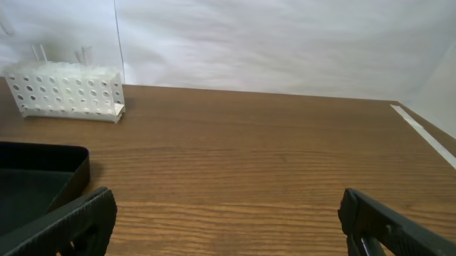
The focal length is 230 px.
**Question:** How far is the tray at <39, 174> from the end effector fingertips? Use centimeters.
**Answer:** 35.3

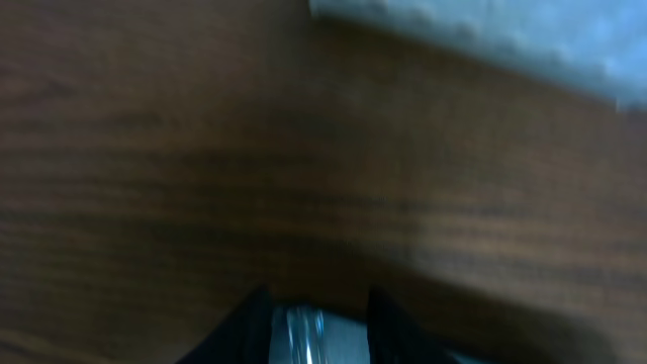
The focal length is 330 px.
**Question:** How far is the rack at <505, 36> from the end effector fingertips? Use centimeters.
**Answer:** 15.5

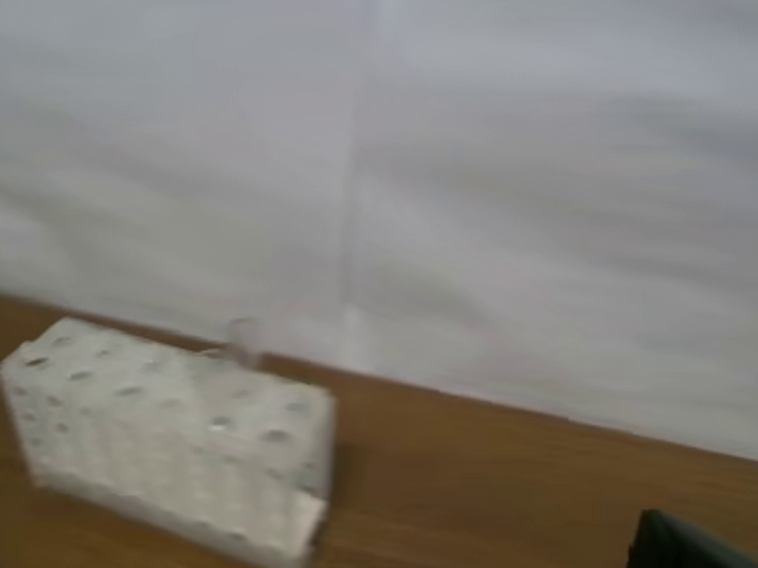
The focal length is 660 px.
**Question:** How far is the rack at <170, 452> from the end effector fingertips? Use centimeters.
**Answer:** 26.0

